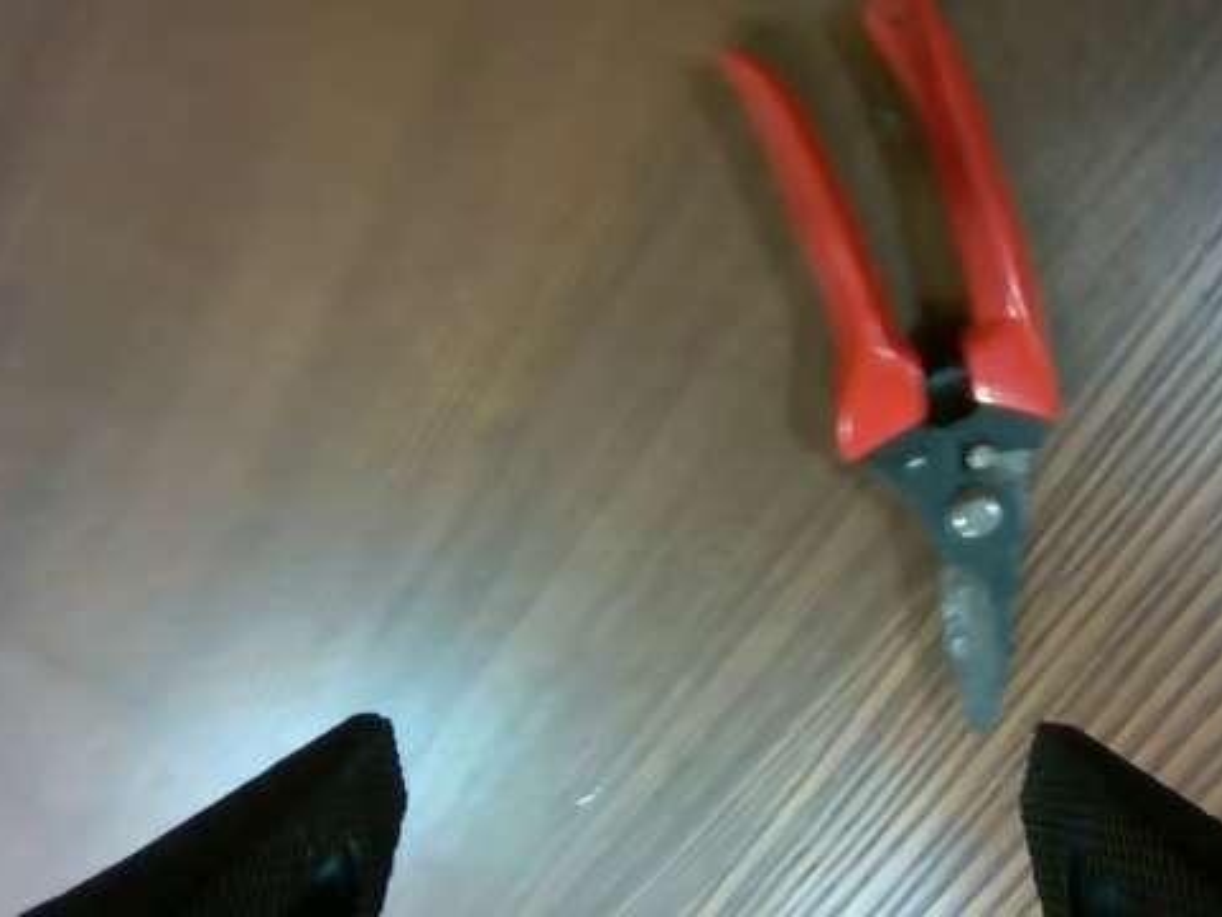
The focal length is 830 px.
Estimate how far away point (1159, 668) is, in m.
0.21
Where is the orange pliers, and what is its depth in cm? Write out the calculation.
Pixel: (948, 408)
Opposite edges: (838, 391), (1045, 328)
Size in the image = √((1045 - 838)² + (391 - 328)²) = 216 px
True size ≈ 4.8 cm
Distance from the camera = focal length · true size / size in the image = 830 · 4.8 / 216 = 18.4 cm
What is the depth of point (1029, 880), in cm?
22.7
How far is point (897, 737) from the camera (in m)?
0.22
